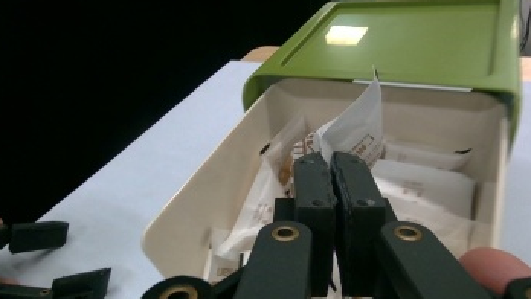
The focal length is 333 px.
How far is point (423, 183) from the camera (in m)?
0.188
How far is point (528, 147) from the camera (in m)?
0.285
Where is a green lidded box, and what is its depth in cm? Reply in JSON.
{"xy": [403, 39], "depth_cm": 20.6}
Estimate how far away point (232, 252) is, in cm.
18.9
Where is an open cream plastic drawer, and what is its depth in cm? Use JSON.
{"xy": [199, 198], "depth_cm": 17.0}
